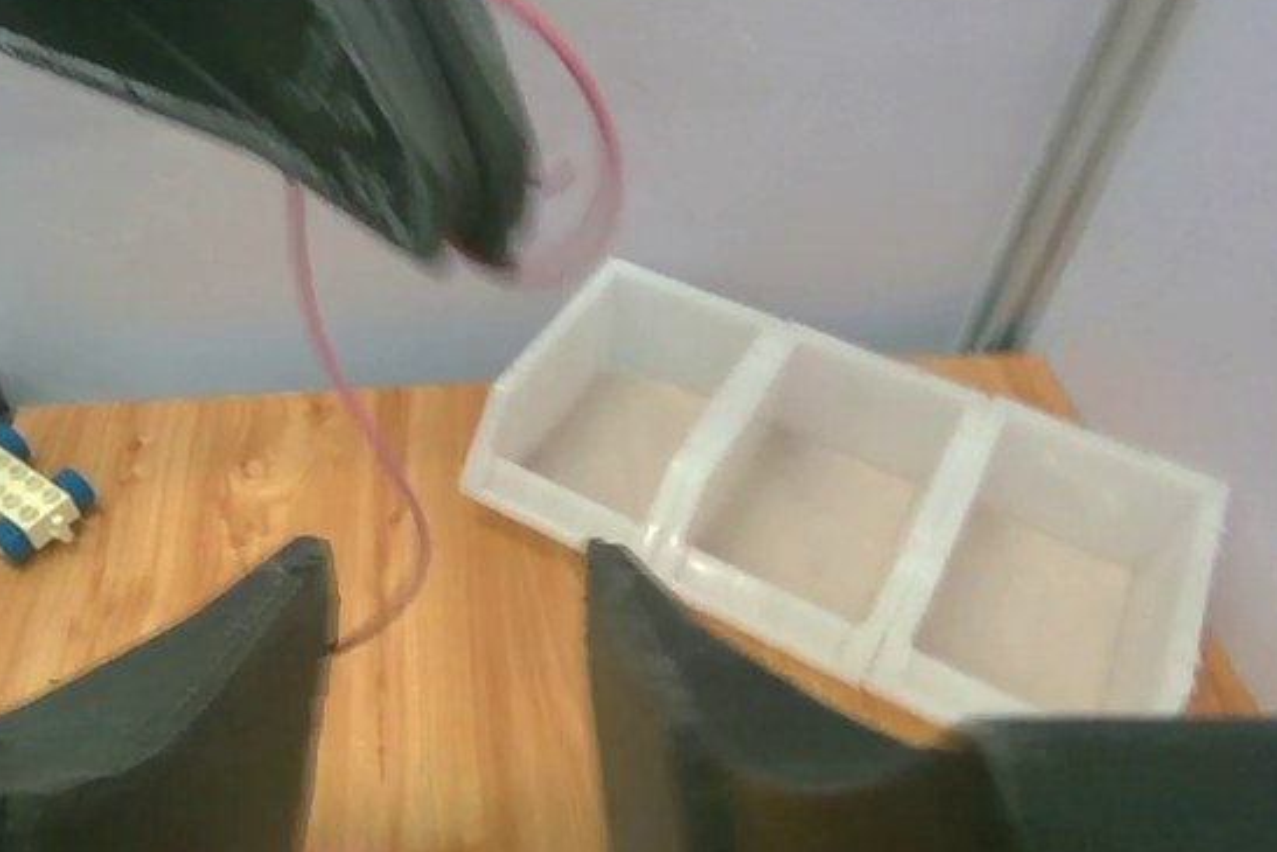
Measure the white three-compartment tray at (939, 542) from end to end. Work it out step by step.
Physical size ≈ 36.4 cm
Edges: (497, 382), (1199, 645)
Apparent size = √((1199 − 497)² + (645 − 382)²) = 750 px
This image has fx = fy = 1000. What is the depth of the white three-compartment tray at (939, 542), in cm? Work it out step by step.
Depth = focal length × physical size ÷ apparent size = 1000 × 36.4 ÷ 750 = 48.5 cm
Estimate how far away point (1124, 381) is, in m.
0.606
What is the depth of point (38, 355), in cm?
71.0
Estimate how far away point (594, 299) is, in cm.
62.4
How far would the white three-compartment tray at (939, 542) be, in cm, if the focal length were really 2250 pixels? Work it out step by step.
Depth = focal length × physical size ÷ apparent size = 2250 × 36.4 ÷ 750 = 109.2 cm
